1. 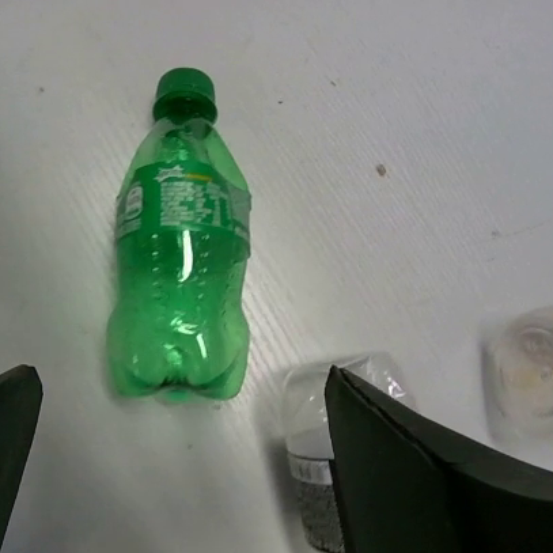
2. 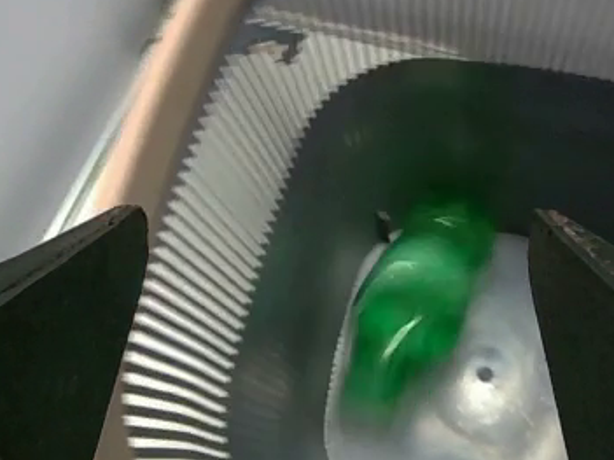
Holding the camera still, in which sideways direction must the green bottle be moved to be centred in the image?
left

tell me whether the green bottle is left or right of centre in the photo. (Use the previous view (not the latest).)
left

